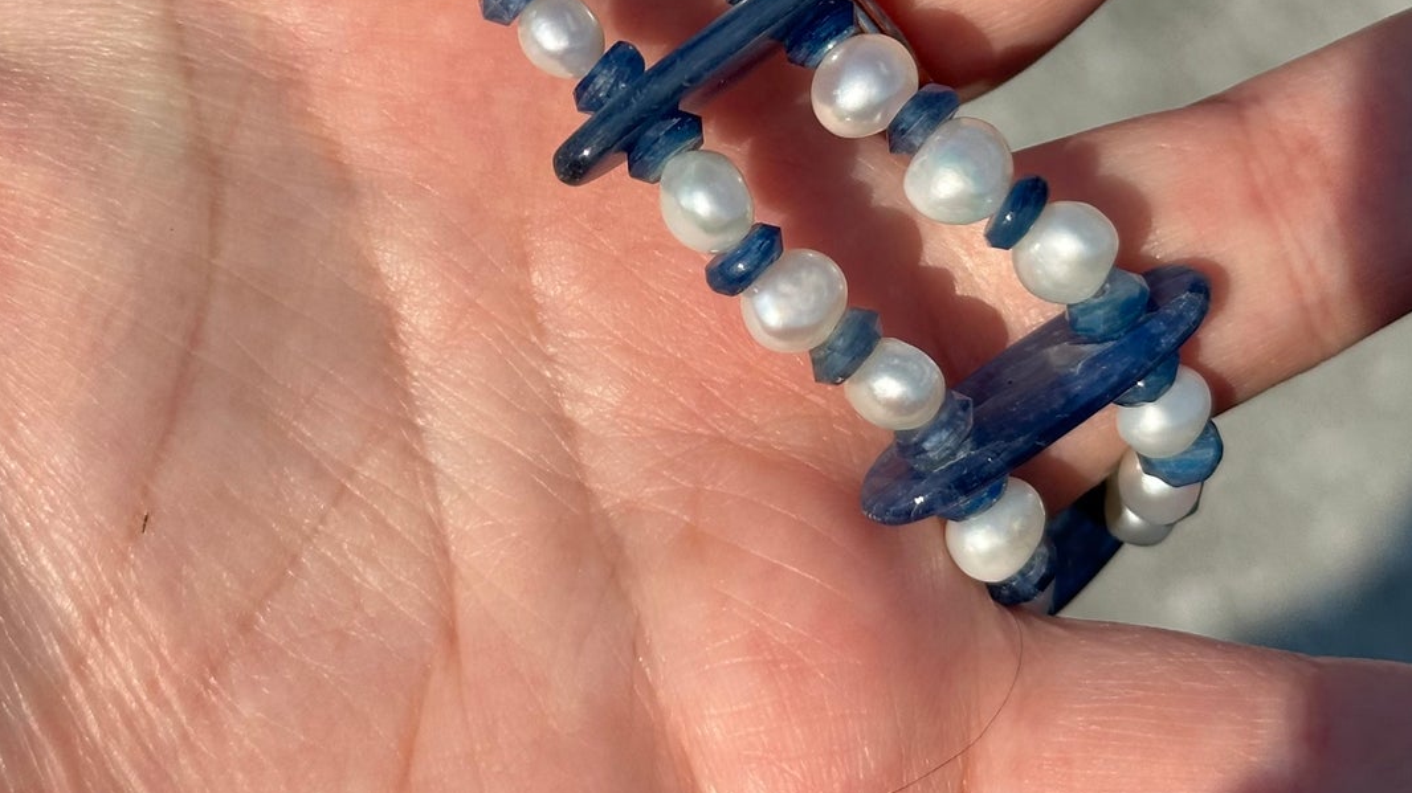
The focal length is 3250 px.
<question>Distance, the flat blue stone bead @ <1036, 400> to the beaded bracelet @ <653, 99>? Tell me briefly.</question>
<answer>Approximately 1.1 inches.</answer>
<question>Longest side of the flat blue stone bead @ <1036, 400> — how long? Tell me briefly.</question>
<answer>Roughly 0.9 inches at its longest.</answer>
